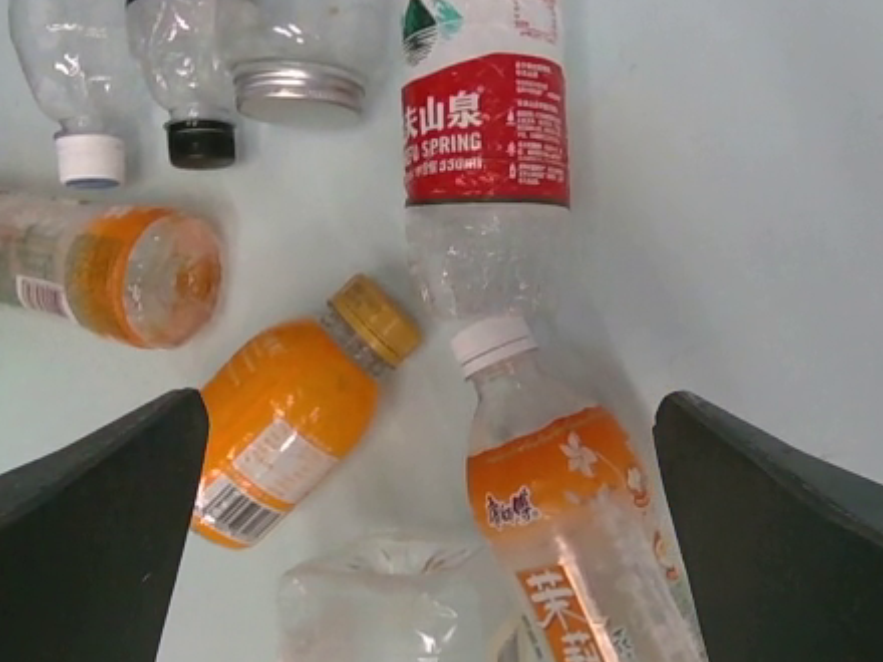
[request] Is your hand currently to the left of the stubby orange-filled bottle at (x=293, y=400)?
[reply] No
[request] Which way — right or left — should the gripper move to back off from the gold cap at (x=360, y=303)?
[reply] Right
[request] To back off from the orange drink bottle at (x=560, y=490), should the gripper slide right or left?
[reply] Left
